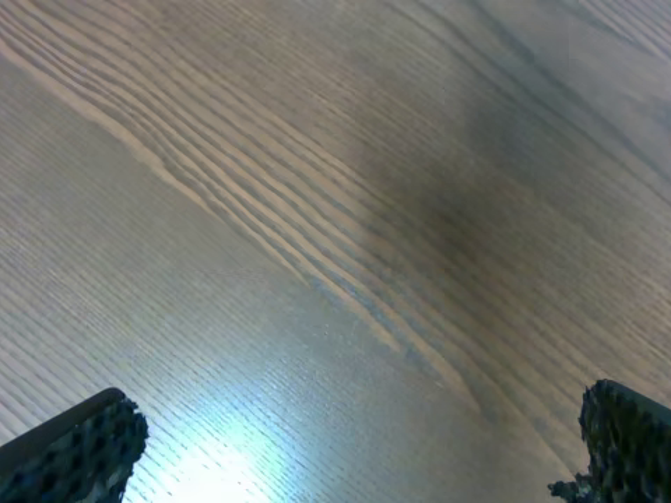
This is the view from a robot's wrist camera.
How far is the spot at (413,443) from me, looking through this camera?
27.8 centimetres.
Please tell me the depth of the spot at (369,210) as seen from the camera.
30.2 centimetres.
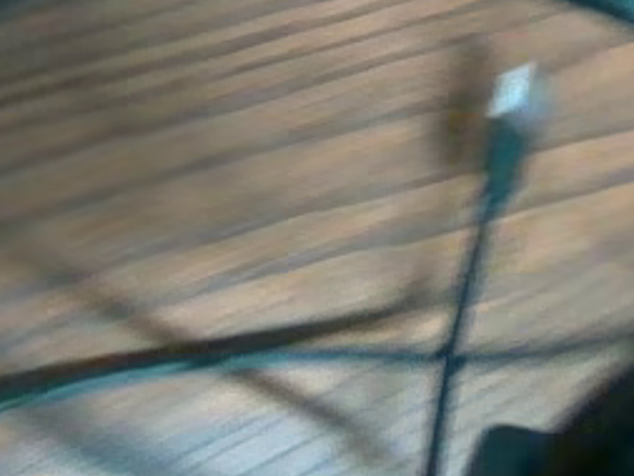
How far is the spot at (577,134) from me, looking through this camera?
22.6 centimetres.
Please tell me the depth of the spot at (612,276) as seen from the camera.
22.4 centimetres.
